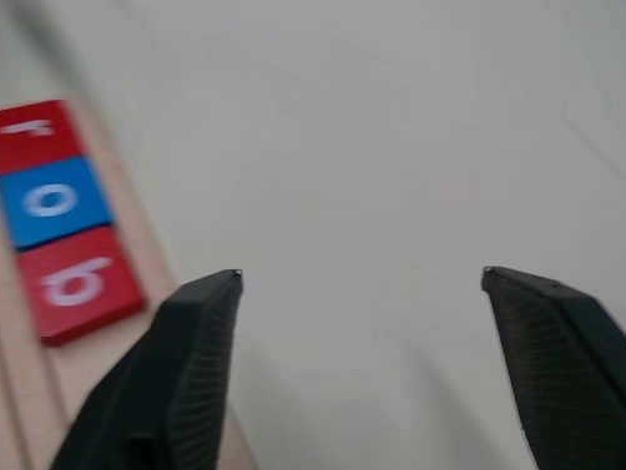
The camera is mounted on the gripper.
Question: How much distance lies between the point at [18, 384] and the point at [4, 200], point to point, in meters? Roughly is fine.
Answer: 0.06 meters

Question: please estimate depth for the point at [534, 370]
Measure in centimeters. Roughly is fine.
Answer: 8 centimeters

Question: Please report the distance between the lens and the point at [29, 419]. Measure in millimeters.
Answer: 143 millimeters

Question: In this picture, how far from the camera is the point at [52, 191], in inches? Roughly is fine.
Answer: 7 inches

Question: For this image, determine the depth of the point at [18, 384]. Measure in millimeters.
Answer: 147 millimeters

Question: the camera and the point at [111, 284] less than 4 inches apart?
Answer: no

